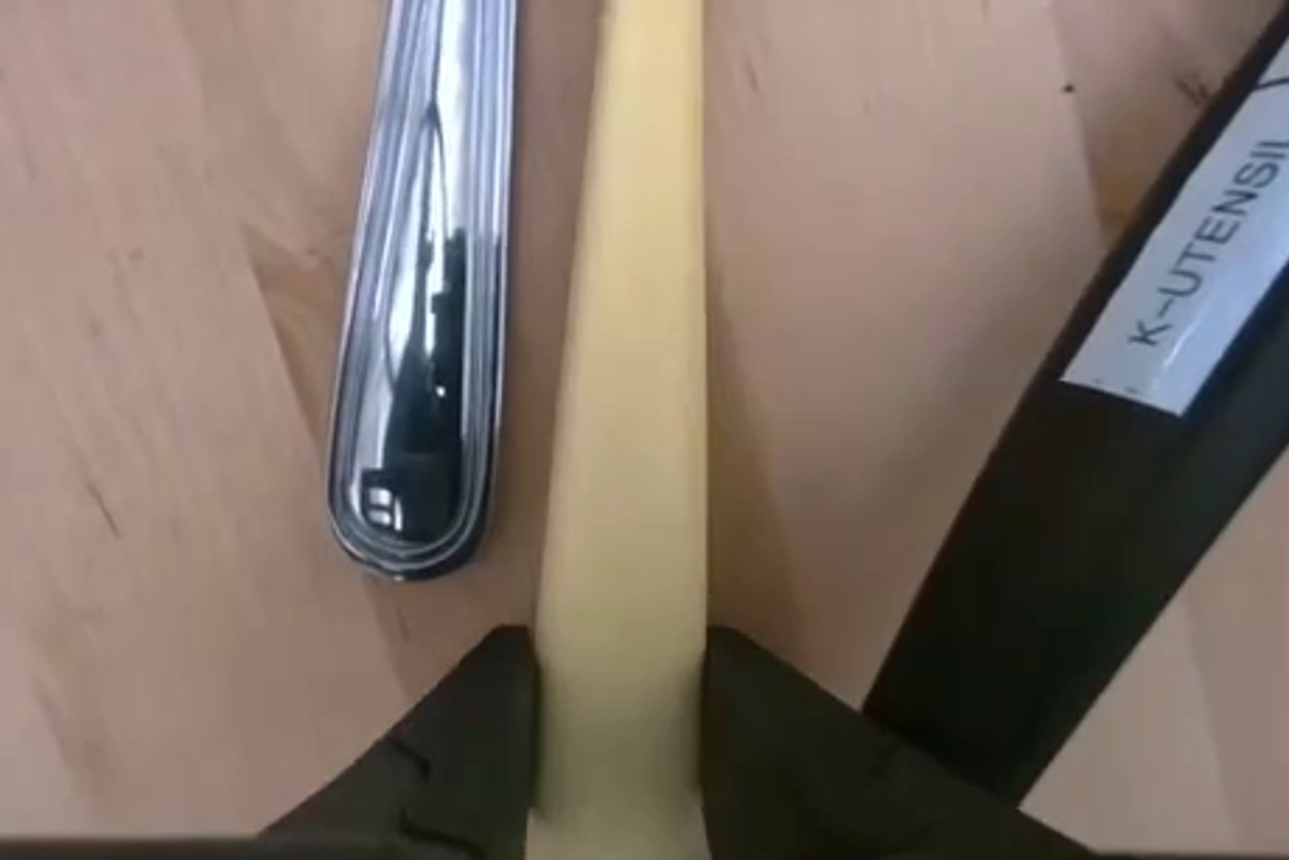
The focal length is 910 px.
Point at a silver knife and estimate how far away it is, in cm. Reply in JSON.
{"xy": [424, 312], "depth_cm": 9.9}
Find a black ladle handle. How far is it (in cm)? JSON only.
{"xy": [1167, 368], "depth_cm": 6.9}
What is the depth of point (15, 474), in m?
0.11
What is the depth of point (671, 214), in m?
0.09
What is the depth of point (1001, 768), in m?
0.08
